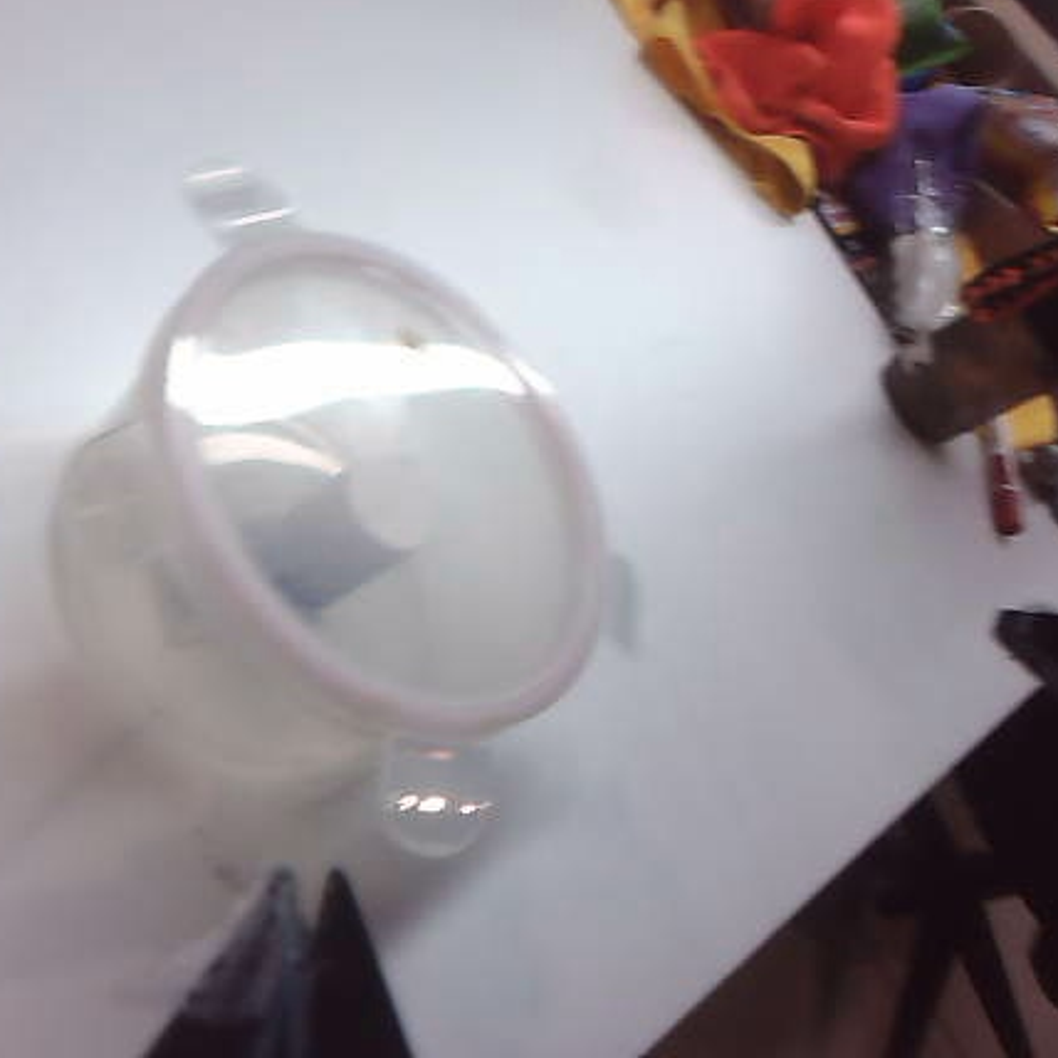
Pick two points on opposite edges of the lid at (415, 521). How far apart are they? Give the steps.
True size ~ 14.9 cm
Opposite edges: (188, 294), (571, 676)
Size in the image = sqrt((571 - 188)**2 + (676 - 294)**2) = 541 px
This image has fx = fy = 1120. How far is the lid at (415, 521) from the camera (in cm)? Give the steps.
Distance from the camera = focal length * true size / size in the image = 1120 * 14.9 / 541 = 30.8 cm
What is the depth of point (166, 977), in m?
0.293
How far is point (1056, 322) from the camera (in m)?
0.701
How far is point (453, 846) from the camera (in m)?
0.362
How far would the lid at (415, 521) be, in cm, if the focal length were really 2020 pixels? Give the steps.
Distance from the camera = focal length * true size / size in the image = 2020 * 14.9 / 541 = 55.6 cm
